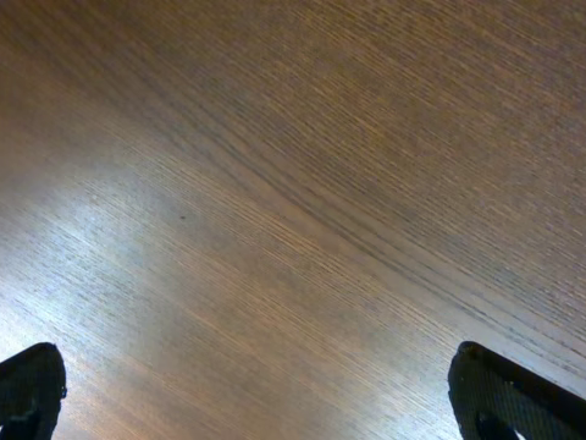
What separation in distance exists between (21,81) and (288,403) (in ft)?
0.92

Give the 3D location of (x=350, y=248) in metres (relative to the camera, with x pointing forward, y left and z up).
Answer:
(0.230, -0.033, -0.016)

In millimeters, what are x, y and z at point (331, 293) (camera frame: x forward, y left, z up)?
(242, -23, -45)

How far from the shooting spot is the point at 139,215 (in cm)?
25.4

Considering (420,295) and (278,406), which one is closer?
(420,295)

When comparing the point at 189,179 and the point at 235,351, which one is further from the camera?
the point at 235,351

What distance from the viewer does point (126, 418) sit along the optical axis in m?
0.33

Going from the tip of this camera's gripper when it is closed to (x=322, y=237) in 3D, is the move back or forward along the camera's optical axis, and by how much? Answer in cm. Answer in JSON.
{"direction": "forward", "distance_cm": 13.7}

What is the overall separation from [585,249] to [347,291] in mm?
119

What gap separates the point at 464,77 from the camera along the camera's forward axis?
0.19 m

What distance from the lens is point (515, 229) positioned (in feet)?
0.68

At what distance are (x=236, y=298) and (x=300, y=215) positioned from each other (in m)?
0.07

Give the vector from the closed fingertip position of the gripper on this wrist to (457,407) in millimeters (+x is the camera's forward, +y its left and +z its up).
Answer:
(2, -48, -11)

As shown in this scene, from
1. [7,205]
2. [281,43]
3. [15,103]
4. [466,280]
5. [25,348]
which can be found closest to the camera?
[281,43]

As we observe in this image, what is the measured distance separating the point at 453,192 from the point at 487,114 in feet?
0.13

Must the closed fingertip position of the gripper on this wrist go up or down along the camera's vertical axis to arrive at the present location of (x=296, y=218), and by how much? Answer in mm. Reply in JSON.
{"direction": "up", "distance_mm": 35}

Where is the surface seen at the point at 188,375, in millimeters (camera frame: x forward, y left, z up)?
(292, 79, -117)

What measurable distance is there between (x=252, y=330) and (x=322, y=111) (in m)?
0.15

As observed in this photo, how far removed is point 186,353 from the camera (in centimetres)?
28.5

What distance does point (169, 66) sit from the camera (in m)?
0.22

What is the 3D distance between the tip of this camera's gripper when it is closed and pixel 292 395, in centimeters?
20.1

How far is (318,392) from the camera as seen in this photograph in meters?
0.27

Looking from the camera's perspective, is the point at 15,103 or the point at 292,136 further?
the point at 15,103

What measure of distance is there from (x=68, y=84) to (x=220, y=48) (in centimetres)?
10.3

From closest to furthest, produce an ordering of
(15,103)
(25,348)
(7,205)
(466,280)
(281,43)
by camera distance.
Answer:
(281,43), (466,280), (15,103), (7,205), (25,348)

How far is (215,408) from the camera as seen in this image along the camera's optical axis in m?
0.30

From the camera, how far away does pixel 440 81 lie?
0.19 metres
